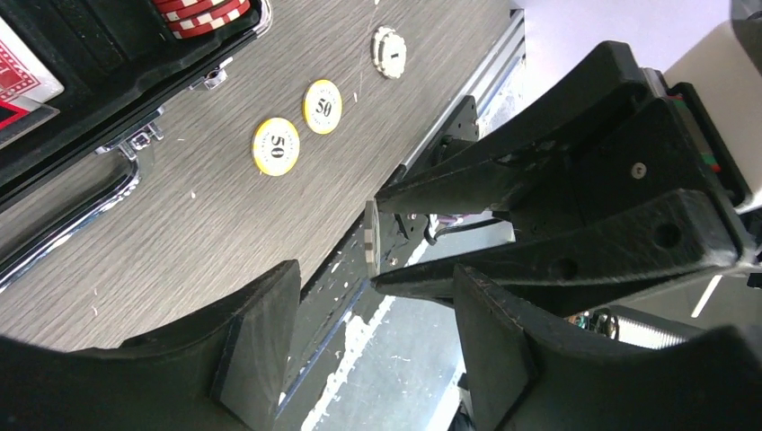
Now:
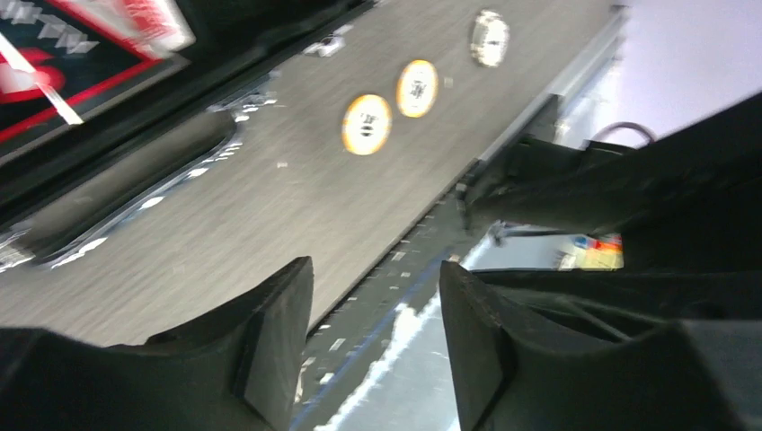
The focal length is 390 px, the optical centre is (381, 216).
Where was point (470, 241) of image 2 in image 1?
[409, 244]
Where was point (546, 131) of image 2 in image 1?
[467, 131]
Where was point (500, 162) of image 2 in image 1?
[423, 164]
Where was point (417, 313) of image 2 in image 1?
[367, 321]
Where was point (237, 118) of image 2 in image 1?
[132, 156]
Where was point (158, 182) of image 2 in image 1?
[58, 228]
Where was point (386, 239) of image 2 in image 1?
[319, 253]
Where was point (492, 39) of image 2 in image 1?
[394, 52]
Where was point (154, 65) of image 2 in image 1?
[24, 116]
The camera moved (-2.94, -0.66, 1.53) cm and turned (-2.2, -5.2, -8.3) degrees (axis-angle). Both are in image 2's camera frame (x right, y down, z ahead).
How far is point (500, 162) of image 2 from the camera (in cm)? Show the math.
Same point in image 1: (423, 164)
Lens distortion: small
With the camera's turn undone = (423, 164) rotated by (2.2, 5.2, 8.3) degrees = (468, 157)
Parallax in x = 468 - 500 = -32 px
Pixels from centre = 468 - 381 = 87 px
Depth = (focal length · move right - pixels from centre · move ahead) / parallax = (390 · (-2.94) - 87 · 1.53) / (-32) = (-1146.6 - 133.11) / (-32) = -1279.71 / (-32) = 40.0 cm
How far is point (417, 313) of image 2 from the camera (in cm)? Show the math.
Same point in image 1: (367, 321)
Lens distortion: small
With the camera's turn undone = (367, 321) rotated by (2.2, 5.2, 8.3) degrees = (388, 305)
Parallax in x = 388 - 417 = -29 px
Pixels from centre = 388 - 381 = 7 px
Depth = (focal length · move right - pixels from centre · move ahead) / parallax = (390 · (-2.94) - 7 · 1.53) / (-29) = (-1146.6 - 10.71) / (-29) = -1157.31 / (-29) = 39.9 cm
